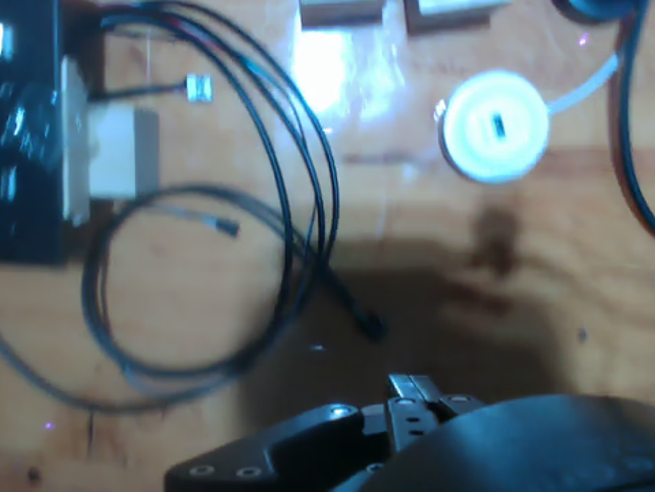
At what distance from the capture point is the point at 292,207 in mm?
387

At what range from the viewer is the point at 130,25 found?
1.219 feet

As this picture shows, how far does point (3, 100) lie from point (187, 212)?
12.4 cm

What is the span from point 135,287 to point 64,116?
0.422 ft

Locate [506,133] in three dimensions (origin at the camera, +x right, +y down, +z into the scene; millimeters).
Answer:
(104, -65, 363)

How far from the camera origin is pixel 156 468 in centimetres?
40.8

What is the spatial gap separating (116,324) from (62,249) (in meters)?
0.099

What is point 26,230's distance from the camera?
0.306 metres

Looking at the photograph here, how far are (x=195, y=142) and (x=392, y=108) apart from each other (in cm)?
12.3

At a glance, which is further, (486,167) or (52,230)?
(486,167)

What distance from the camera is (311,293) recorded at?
394 mm

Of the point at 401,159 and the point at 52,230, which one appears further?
the point at 401,159

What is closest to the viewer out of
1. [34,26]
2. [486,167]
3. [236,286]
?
[34,26]

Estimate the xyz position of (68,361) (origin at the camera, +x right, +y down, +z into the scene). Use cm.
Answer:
(-16.9, 7.5, 39.9)

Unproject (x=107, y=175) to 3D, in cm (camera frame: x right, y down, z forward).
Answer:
(-12.1, -3.8, 33.5)

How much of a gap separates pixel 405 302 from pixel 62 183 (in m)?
0.215

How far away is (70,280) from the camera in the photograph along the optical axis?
39.2cm

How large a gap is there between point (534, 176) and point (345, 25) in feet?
0.484

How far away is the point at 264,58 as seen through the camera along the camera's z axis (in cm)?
37.5

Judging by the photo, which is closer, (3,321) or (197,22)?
(197,22)

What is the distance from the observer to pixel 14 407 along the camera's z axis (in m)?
0.402

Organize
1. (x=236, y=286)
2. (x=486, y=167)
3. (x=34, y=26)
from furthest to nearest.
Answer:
(x=236, y=286)
(x=486, y=167)
(x=34, y=26)

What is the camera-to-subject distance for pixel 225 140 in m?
0.382
